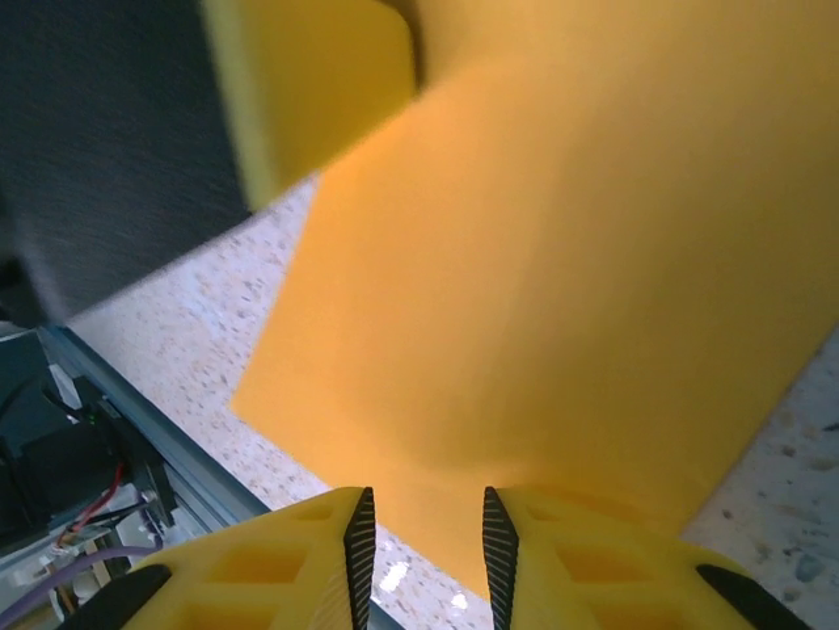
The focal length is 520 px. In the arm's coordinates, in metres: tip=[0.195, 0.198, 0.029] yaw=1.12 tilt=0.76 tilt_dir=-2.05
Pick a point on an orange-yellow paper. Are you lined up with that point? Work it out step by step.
Orange-yellow paper: pixel (564, 281)
Where the gripper would land, going straight down: (510, 444)
Offset right in the image ≈ 0.009 m
Offset up in the image ≈ 0.040 m
Image right, in the arm's axes = (cos(yaw), sin(yaw)) = (cos(1.12), sin(1.12)) = (0.436, 0.900)
Image up, in the arm's axes = (-sin(yaw), cos(yaw)) = (-0.900, 0.436)
Move = offset right × image right + offset up × image up = 0.009 × (0.436, 0.900) + 0.040 × (-0.900, 0.436) = (-0.032, 0.026) m
New position = tip + move = (0.195, 0.198) + (-0.032, 0.026) = (0.163, 0.224) m
Distance to move = √((-0.032)² + 0.026²) = 0.041 m
Lined up (within 0.02 m)? 0.041 ≥ 0.02, so no
